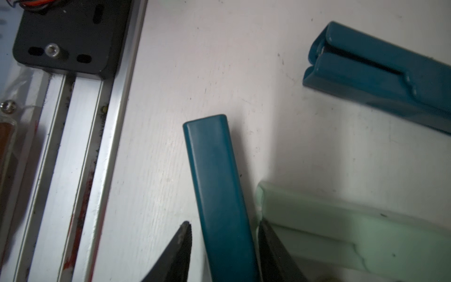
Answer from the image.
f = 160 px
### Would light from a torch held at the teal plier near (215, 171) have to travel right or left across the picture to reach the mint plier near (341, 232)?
right

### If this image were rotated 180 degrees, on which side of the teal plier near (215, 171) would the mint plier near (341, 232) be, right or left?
left

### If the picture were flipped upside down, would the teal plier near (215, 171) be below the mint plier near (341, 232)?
yes

